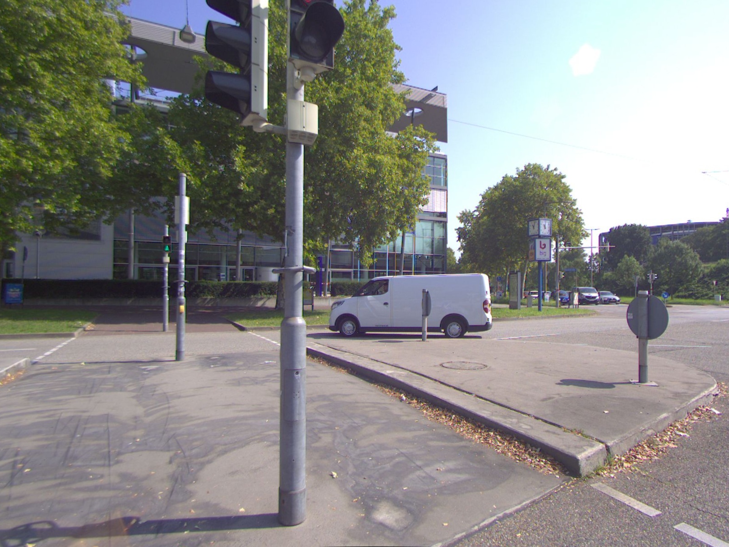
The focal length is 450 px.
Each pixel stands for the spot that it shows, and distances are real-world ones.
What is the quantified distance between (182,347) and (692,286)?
7315 cm

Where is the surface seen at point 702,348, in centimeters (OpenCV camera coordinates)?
(757, 160, 980)

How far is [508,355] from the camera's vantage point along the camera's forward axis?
784 cm

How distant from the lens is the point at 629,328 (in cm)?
622

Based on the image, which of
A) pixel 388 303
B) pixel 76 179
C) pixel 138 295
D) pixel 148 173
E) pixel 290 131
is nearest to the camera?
pixel 290 131

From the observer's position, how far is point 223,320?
1860 cm

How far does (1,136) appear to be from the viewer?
1601 centimetres

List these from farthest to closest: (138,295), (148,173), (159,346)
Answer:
(138,295)
(148,173)
(159,346)

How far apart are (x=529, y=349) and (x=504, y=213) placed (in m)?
49.9

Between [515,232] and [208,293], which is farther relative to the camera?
[515,232]

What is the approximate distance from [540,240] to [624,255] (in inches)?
2500

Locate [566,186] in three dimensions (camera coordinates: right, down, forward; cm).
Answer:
(2237, -926, 4900)

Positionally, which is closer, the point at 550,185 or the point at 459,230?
the point at 550,185

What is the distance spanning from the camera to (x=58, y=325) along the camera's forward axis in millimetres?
14650

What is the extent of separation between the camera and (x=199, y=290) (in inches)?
1172

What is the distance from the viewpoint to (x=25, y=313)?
59.8 ft

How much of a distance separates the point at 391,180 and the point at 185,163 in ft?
28.5

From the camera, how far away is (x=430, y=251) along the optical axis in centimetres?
5293

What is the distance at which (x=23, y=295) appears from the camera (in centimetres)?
2560

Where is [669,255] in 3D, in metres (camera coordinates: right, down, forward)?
(42.82, -2.40, 61.51)

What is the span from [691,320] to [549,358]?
13303 millimetres

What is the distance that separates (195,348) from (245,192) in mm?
9298

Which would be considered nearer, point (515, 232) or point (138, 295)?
point (138, 295)
